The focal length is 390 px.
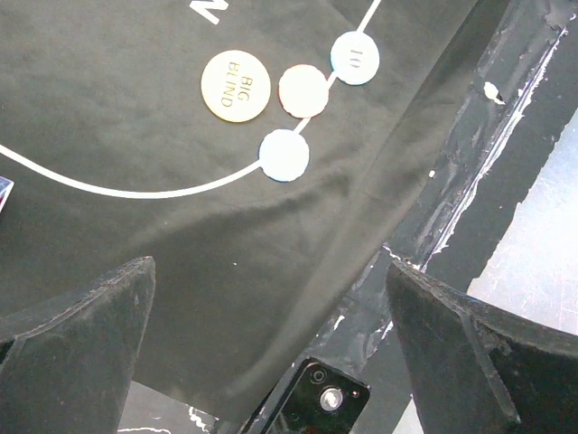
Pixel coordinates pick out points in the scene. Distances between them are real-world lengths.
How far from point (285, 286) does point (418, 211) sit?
0.132 m

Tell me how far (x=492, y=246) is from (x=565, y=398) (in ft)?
1.103

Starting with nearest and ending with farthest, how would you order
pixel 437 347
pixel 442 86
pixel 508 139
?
1. pixel 437 347
2. pixel 442 86
3. pixel 508 139

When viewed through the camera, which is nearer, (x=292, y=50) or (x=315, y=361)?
(x=292, y=50)

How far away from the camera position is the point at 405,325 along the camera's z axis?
0.130 metres

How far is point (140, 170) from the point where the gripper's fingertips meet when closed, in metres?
0.170

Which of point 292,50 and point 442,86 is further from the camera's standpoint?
point 442,86

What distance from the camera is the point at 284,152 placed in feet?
0.990

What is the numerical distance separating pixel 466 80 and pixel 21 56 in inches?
13.41

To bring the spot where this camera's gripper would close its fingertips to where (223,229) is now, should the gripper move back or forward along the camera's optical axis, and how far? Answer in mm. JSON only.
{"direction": "forward", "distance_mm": 148}

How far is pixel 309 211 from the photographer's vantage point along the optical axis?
12.34 inches

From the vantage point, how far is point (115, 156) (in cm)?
27.2

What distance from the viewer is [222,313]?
30.4 cm

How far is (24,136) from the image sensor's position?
255 mm

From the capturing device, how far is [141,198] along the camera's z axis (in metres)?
0.279

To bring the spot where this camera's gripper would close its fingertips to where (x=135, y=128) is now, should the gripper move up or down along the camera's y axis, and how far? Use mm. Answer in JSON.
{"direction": "up", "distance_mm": 82}

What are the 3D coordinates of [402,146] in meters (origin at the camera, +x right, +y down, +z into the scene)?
(0.094, -0.059, 0.328)

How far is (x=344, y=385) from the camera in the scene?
34.2cm

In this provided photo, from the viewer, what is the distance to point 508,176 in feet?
1.180

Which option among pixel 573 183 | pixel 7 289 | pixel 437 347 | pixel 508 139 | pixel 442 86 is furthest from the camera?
pixel 573 183

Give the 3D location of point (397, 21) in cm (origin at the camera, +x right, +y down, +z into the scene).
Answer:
(8.7, -15.7, 31.6)

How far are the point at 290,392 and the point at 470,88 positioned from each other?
303mm

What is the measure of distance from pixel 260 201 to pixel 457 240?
18.2 cm

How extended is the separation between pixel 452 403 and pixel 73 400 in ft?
0.301

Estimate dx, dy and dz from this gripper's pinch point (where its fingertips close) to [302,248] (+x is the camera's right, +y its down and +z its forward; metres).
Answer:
(0.019, 0.006, 0.167)

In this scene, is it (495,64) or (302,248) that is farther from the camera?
(495,64)

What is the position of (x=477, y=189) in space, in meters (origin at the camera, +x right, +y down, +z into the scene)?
(0.167, -0.024, 0.352)
